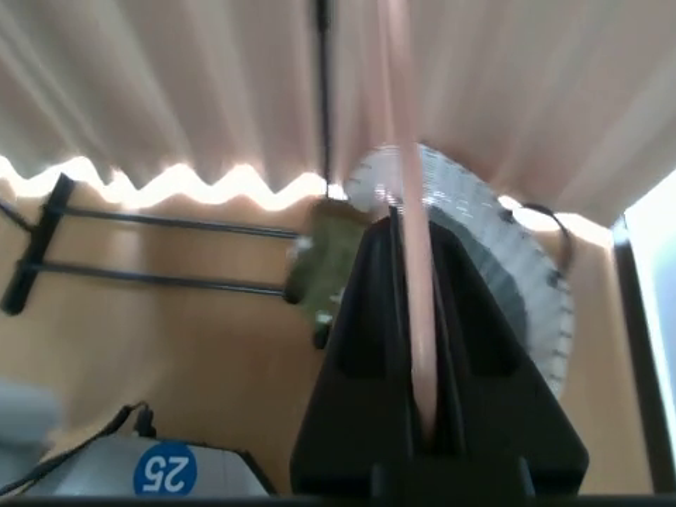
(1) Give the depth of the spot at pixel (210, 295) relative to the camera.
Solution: The camera is 1122 mm from the spot at pixel (210, 295).
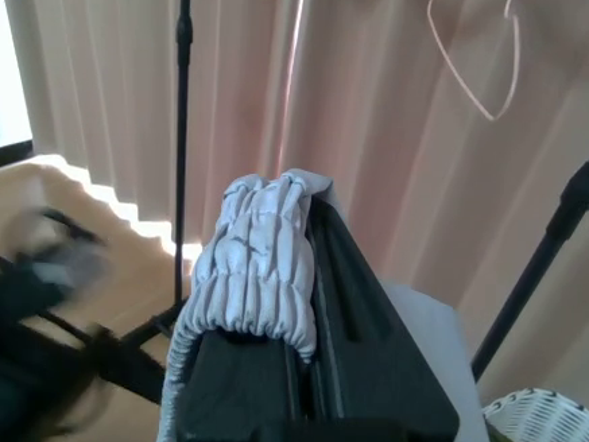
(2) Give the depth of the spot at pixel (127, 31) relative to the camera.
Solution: The camera is 1070 mm from the spot at pixel (127, 31).
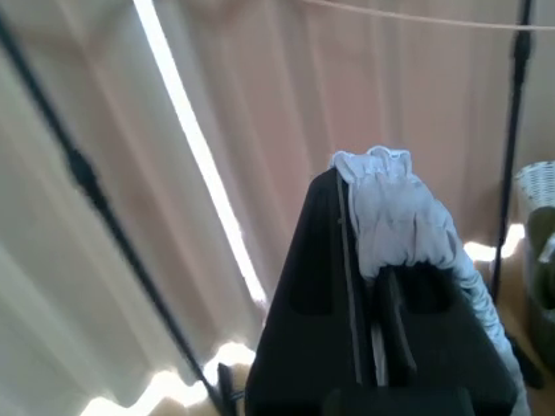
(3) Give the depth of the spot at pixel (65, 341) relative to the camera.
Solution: The camera is 1051 mm from the spot at pixel (65, 341).
